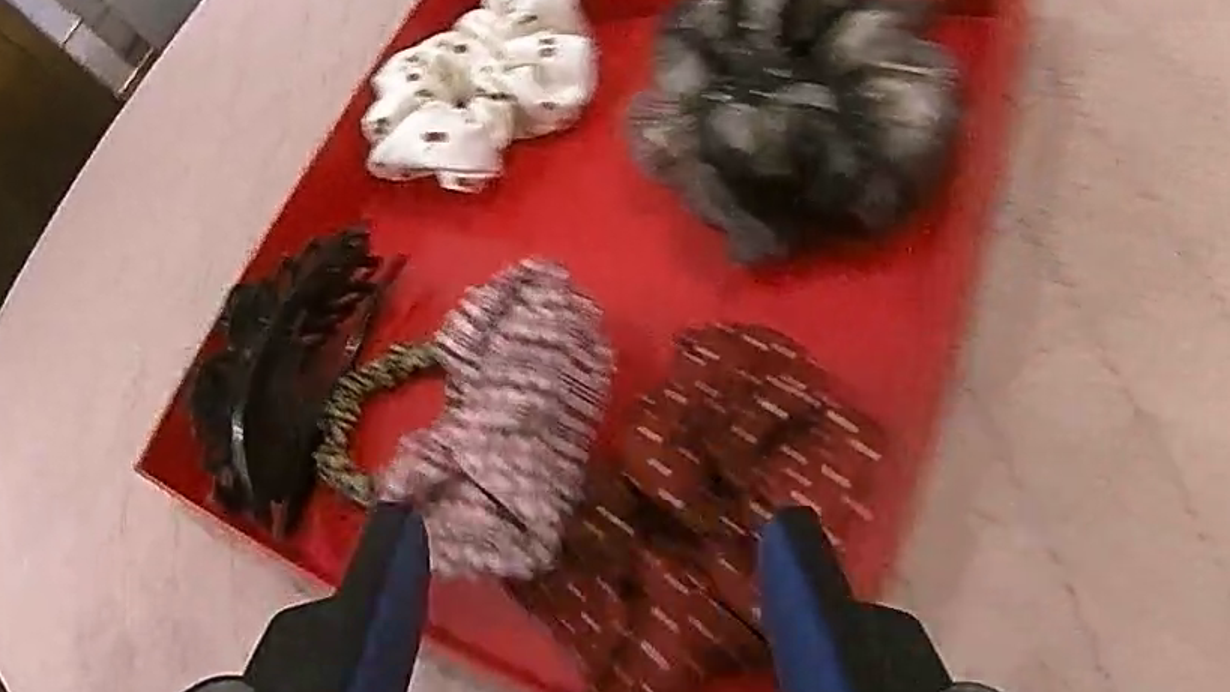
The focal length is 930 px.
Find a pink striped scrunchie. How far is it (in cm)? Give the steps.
Location: (517, 424)
Opposite edges: (438, 575), (571, 281)
Apparent size = √((571 − 438)² + (575 − 281)²) = 323 px
True size ≈ 7.1 cm
Depth = focal length × true size / apparent size = 930 × 7.1 / 323 = 20.4 cm
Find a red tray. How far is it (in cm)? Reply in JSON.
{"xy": [967, 213], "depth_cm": 20.4}
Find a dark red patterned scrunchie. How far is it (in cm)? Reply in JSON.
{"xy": [712, 529], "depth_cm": 19.2}
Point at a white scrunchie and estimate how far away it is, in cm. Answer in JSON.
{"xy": [487, 78], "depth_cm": 32.4}
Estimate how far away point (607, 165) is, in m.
0.306
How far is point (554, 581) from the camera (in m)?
0.200
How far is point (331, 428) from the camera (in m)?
0.286
